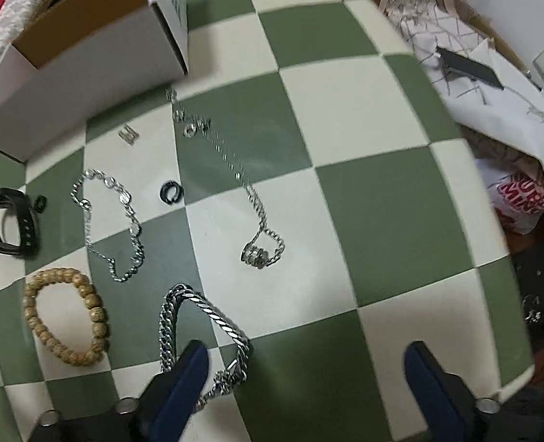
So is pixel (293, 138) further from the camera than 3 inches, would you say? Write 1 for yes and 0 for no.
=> 1
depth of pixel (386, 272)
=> ~5.7 inches
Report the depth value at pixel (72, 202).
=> ~7.1 inches
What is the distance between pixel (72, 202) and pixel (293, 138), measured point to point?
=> ~6.3 inches
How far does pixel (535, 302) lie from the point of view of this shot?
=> ~18.8 inches
